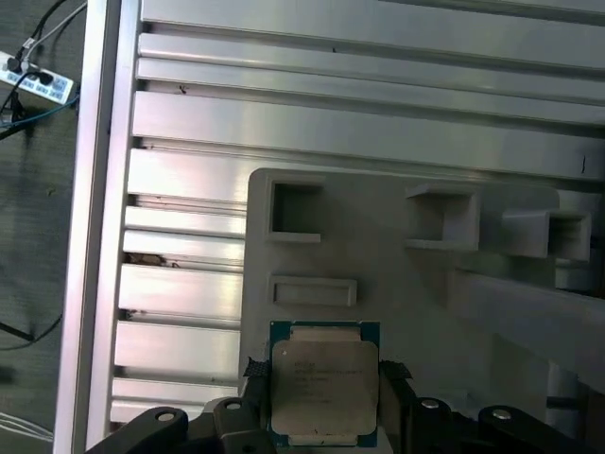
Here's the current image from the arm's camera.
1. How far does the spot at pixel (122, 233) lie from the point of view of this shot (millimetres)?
258 millimetres
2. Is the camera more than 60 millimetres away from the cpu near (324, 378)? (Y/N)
Y
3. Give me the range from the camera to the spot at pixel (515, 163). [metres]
0.264 metres
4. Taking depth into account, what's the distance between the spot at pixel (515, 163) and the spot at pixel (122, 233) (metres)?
0.281 metres
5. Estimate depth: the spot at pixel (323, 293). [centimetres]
24.2 centimetres
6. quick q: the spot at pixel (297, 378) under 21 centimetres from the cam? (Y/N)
Y
